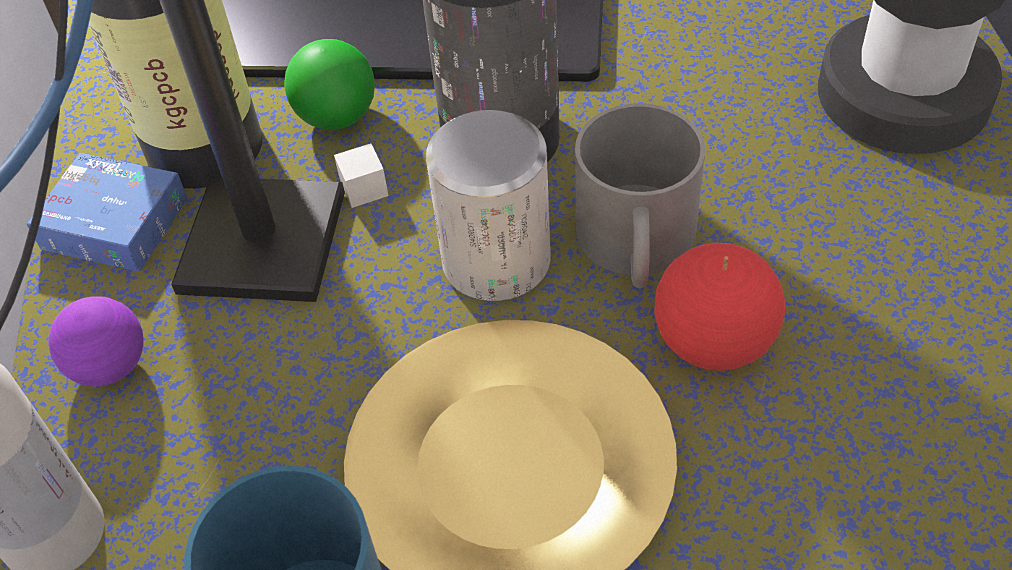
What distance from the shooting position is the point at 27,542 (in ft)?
2.066

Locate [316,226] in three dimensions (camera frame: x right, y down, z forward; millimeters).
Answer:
(-131, -40, 803)

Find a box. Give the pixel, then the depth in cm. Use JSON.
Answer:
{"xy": [110, 211], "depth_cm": 80.4}

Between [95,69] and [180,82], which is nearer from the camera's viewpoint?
[180,82]

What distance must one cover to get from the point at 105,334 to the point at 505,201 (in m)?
0.258

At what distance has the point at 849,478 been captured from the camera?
677mm

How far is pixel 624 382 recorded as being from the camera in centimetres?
71.1

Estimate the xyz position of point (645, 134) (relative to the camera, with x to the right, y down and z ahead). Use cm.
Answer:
(9.4, -10.2, 78.7)

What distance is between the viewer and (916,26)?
0.779 meters

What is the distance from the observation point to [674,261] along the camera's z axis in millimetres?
712

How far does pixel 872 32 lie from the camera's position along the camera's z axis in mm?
818

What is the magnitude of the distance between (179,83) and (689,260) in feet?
1.179

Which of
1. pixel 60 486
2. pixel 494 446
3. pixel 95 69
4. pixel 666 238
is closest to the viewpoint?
pixel 60 486

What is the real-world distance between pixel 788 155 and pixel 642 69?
0.458ft

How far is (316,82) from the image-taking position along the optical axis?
0.833m

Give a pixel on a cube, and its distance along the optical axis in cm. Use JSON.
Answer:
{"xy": [361, 175], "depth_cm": 81.3}

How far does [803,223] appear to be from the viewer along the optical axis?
2.626ft

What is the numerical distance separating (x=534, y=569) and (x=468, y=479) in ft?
0.237

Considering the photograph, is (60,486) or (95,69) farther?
(95,69)
